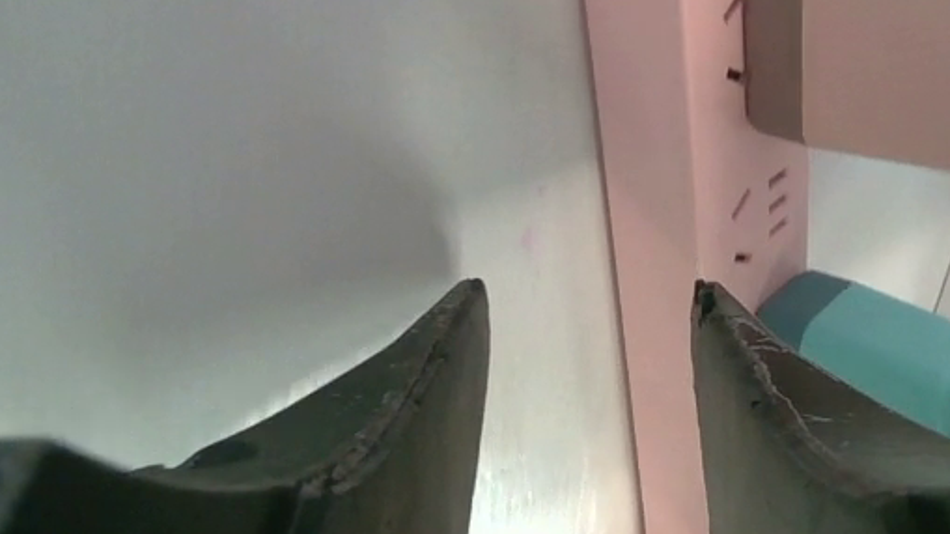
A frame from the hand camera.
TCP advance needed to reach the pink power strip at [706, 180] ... 0.8 inches
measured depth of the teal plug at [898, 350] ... 6.7 inches
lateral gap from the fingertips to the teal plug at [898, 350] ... right by 2.6 inches
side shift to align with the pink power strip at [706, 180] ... right by 0.9 inches
